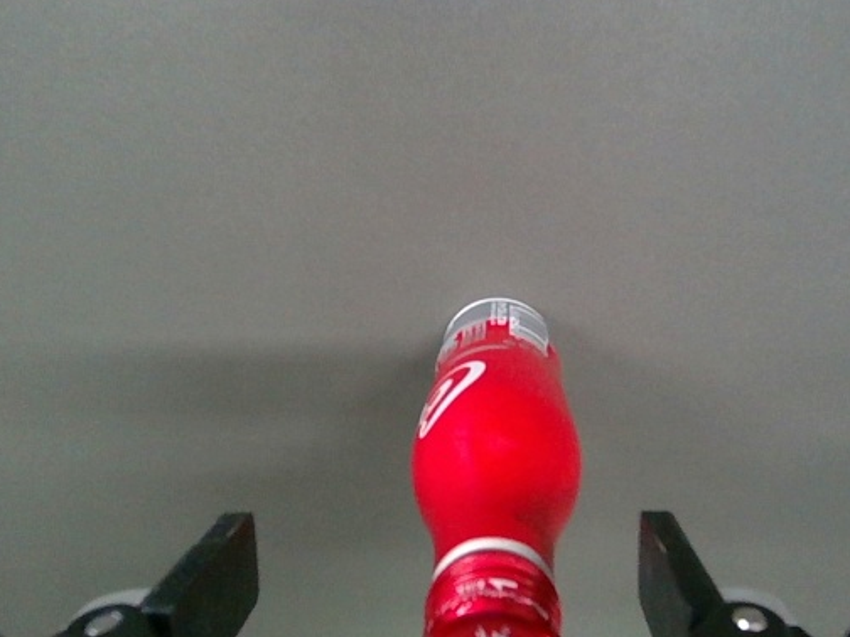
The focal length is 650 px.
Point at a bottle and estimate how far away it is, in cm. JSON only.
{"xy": [494, 506], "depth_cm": 16.1}
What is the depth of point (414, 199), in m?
0.28
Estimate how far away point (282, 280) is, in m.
0.29
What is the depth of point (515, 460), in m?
0.17
